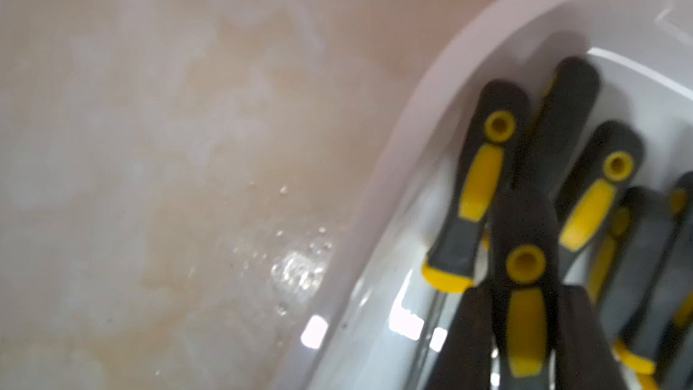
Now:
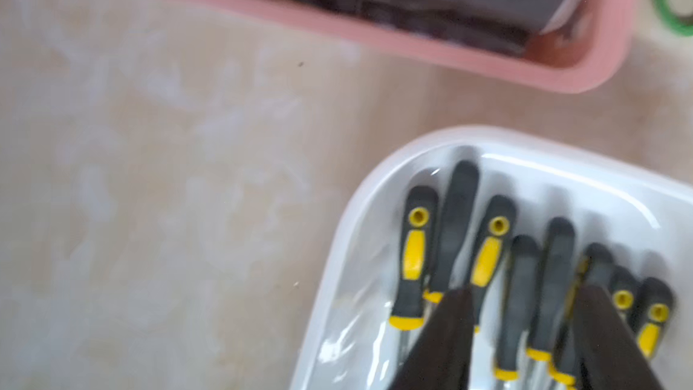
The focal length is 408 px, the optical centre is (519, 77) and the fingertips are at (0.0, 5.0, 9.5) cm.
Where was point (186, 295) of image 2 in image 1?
[104, 174]
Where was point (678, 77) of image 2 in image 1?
out of view
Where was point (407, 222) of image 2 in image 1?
[479, 132]
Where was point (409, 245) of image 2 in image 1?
[476, 167]
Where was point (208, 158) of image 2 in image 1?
out of view
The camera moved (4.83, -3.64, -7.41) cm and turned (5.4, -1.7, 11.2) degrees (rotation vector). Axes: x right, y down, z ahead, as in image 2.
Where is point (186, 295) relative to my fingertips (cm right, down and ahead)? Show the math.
Same point in image 1: (104, 174)
Lens distortion: small
With the camera's turn undone = (104, 174) rotated by (-5.4, 1.7, -11.2) degrees = (144, 291)
Disparity in x = 144 - 186 = -42 px
Pixels from centre = 144 - 519 = -375 px
Depth = (focal length * move right - pixels from centre * move ahead) / disparity = (408 * 4.83 - (-375) * (-7.41)) / (-42) = (1970.64 - 2778.75) / (-42) = -808.11 / (-42) = 19.2 cm
Right of the camera ~ -15.8 cm
Down from the camera ~ 9.6 cm
From the fingertips = (right, down, depth) - fingertips = (-15.8, 9.6, 19.2) - (0.0, 5.0, 9.5) = (-15.8, 4.6, 9.7) cm
Between the fingers? no
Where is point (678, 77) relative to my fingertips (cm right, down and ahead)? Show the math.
Same point in image 1: out of view, so can't triangulate
Depth by eye ~ 21.8 cm
Right of the camera = (x - centre x) * depth / focal length = (678 - 519) * 21.8 / 408 = 8.5 cm
Down from the camera = (y - centre y) * depth / focal length = (77 - 77) * 21.8 / 408 = 0.0 cm
From the fingertips = (right, down, depth) - fingertips = (8.5, 0.0, 21.8) - (0.0, 5.0, 9.5) = (8.5, -5.0, 12.3) cm
Between the fingers? no
